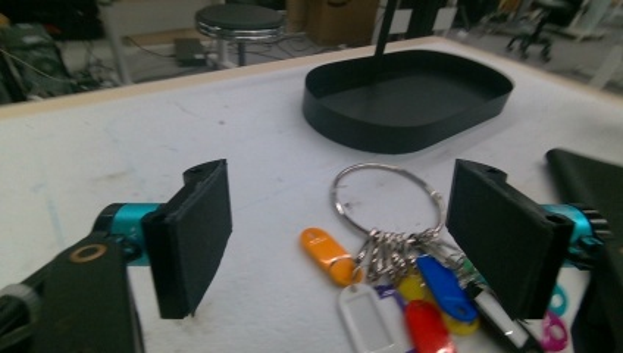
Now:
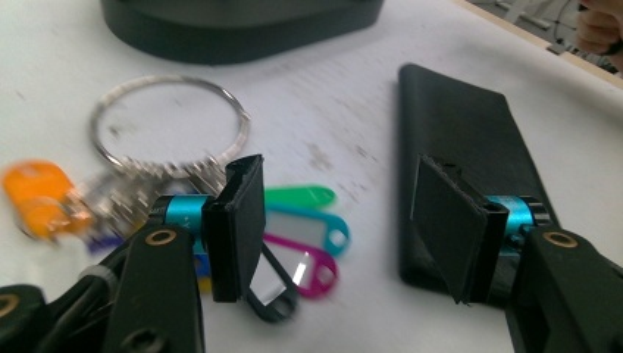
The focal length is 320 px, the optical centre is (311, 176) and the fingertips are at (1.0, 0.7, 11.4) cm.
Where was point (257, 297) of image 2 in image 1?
[512, 342]
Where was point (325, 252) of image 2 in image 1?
[552, 313]
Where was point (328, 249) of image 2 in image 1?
[554, 311]
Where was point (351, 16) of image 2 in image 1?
[486, 110]
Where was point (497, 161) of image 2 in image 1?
out of view
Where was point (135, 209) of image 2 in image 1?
[400, 268]
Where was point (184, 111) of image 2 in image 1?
[387, 190]
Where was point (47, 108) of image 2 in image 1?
[300, 188]
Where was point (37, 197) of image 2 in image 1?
[328, 256]
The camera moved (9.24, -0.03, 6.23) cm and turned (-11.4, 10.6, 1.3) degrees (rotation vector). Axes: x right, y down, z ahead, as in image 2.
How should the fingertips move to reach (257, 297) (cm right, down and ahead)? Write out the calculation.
In image 1: (512, 342)
Lens distortion: small
With the camera's turn undone = (512, 342) rotated by (11.4, -10.6, -1.3) degrees = (429, 254)
Parallax in x = 429 - 257 = 172 px
Pixels from centre = 429 - 311 = 118 px
Depth = (focal length * move right - pixels from centre * move ahead) / parallax = (320 * 9.24 - 118 * 6.23) / 172 = (2956.8 - 735.14) / 172 = 2221.66 / 172 = 12.9 cm
Right of the camera = (x - centre x) * depth / focal length = (257 - 311) * 12.9 / 320 = -2.2 cm
Down from the camera = (y - centre y) * depth / focal length = (297 - 176) * 12.9 / 320 = 4.9 cm
From the fingertips = (right, down, depth) - fingertips = (-2.2, 4.9, 12.9) - (1.0, 0.7, 11.4) = (-3.2, 4.2, 1.5) cm
Would closing now pinch that exact spot? no
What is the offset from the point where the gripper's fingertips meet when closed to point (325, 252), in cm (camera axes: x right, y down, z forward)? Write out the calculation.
In image 1: (552, 313)
Lens distortion: small
With the camera's turn undone = (552, 313) rotated by (11.4, -10.6, -1.3) degrees = (461, 229)
Parallax in x = 461 - 325 = 136 px
Pixels from centre = 461 - 311 = 150 px
Depth = (focal length * move right - pixels from centre * move ahead) / parallax = (320 * 9.24 - 150 * 6.23) / 136 = (2956.8 - 934.5) / 136 = 2022.3 / 136 = 14.9 cm
Right of the camera = (x - centre x) * depth / focal length = (325 - 311) * 14.9 / 320 = 0.7 cm
Down from the camera = (y - centre y) * depth / focal length = (252 - 176) * 14.9 / 320 = 3.5 cm
From the fingertips = (right, down, depth) - fingertips = (0.7, 3.5, 14.9) - (1.0, 0.7, 11.4) = (-0.3, 2.8, 3.5) cm
Would closing now pinch that exact spot? no
